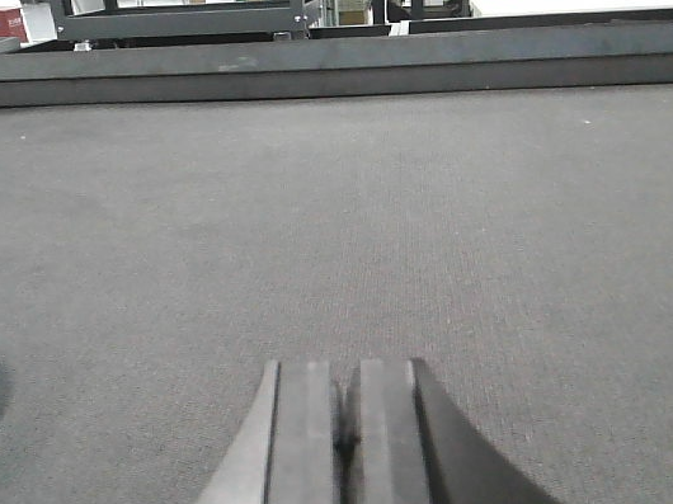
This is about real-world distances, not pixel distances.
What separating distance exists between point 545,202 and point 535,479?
12.32 inches

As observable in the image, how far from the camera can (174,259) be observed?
0.50 metres

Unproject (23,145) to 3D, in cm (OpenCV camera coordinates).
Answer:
(-39.9, -13.7, 80.6)

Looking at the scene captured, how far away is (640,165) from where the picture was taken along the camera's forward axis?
0.61 meters

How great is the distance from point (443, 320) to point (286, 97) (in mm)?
640

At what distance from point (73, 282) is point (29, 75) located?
64.0 centimetres

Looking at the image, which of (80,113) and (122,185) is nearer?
(122,185)

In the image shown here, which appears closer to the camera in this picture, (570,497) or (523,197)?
(570,497)

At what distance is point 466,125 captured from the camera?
77.2cm

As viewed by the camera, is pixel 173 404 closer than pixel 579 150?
Yes

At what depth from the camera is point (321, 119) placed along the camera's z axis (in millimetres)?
832

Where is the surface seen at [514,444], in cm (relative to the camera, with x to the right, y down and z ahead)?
(8.4, 9.1, 29.9)

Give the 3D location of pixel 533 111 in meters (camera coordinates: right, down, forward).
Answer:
(0.254, -0.182, 0.806)

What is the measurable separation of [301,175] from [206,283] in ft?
0.73

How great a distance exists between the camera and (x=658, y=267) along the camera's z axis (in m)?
0.43

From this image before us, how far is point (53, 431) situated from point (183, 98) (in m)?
0.72

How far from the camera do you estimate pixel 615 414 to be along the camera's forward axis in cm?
31.1

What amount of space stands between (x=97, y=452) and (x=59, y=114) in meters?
0.75

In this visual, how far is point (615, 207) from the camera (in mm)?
527

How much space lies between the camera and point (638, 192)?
0.55 metres

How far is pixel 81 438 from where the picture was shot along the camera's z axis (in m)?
0.33

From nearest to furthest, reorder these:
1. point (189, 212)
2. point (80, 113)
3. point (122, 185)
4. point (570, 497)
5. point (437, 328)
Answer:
point (570, 497) < point (437, 328) < point (189, 212) < point (122, 185) < point (80, 113)

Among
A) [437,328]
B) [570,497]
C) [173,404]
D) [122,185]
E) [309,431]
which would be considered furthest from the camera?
[122,185]
